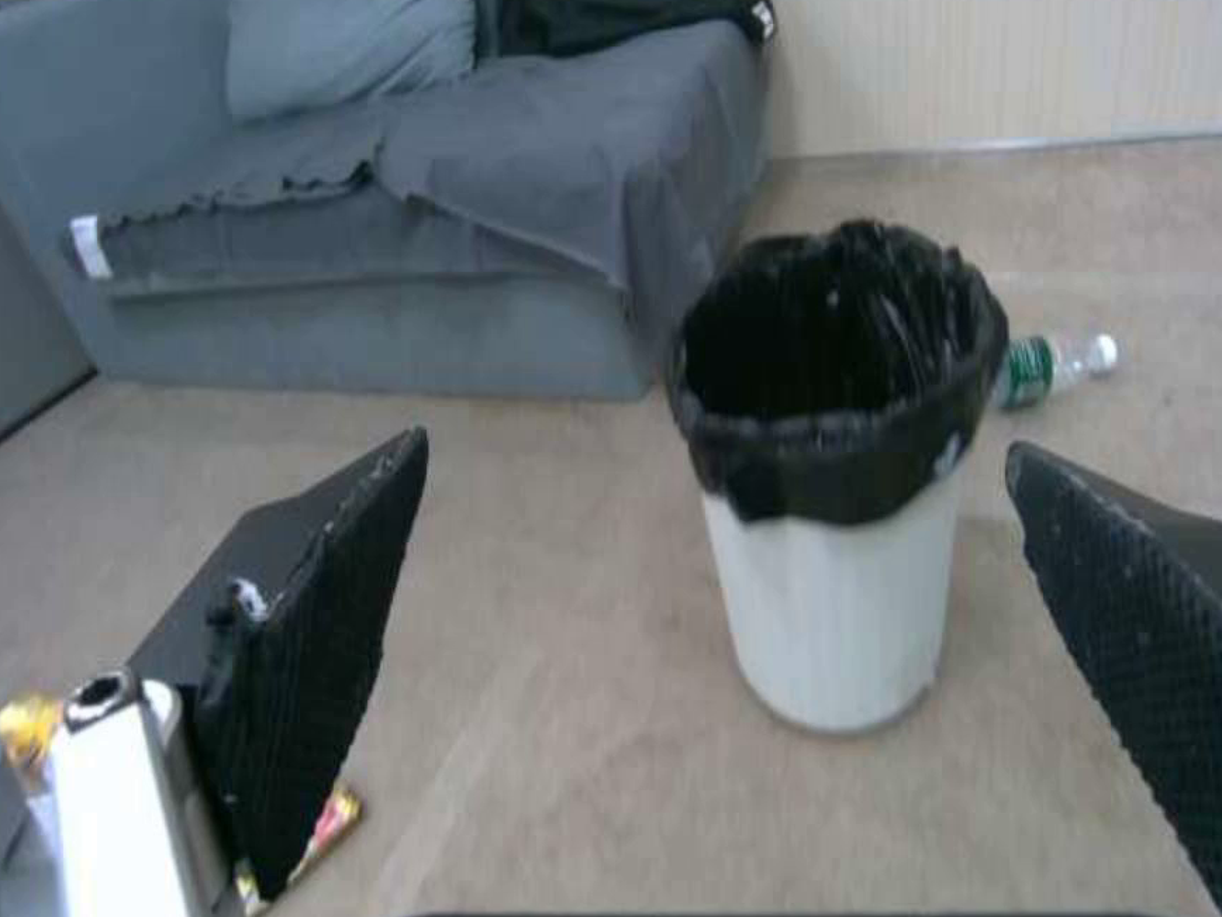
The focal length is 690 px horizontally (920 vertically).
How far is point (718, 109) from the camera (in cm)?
106.4
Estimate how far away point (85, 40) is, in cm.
147.9
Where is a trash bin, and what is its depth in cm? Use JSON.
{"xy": [832, 369], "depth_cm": 65.8}
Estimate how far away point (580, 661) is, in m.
0.728
